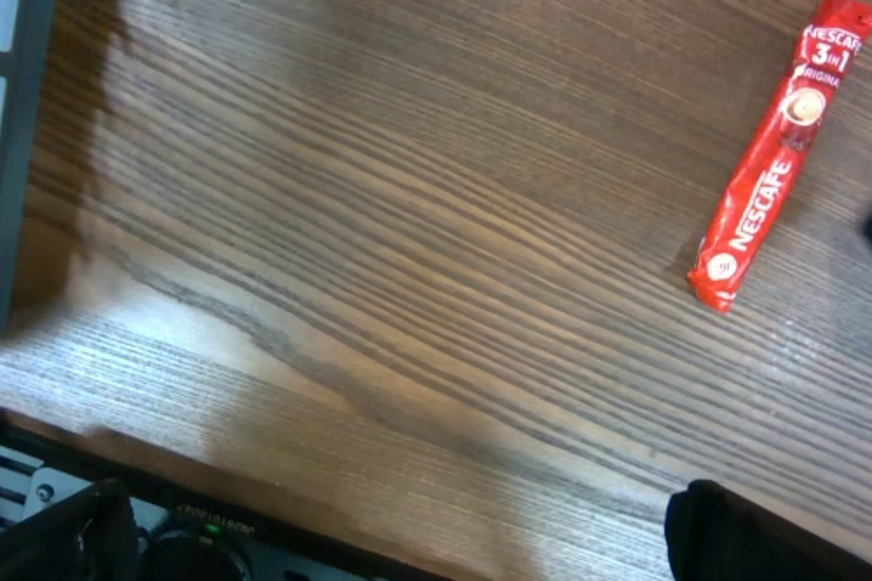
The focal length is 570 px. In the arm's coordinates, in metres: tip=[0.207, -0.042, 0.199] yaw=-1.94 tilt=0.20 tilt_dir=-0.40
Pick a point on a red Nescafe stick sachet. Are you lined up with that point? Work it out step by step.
Red Nescafe stick sachet: at (844, 21)
Going straight down, the gripper lands at: (406, 271)
Gap right in the image ≈ 0.203 m
Gap up in the image ≈ 0.121 m
Image right, in the arm's axes = (cos(yaw), sin(yaw)) = (cos(-1.94), sin(-1.94)) = (-0.361, -0.933)
Image up, in the arm's axes = (-sin(yaw), cos(yaw)) = (0.933, -0.361)
Move = gap right * image right + gap up * image up = 0.203 * (-0.361, -0.933) + 0.121 * (0.933, -0.361) = (0.040, -0.233) m
New position = tip + move = (0.207, -0.042) + (0.040, -0.233) = (0.247, -0.275) m
Length of the move = sqrt(0.040^2 + (-0.233)^2) = 0.236 m
Lined up (within 0.02 m)? 0.236 >= 0.02, so no
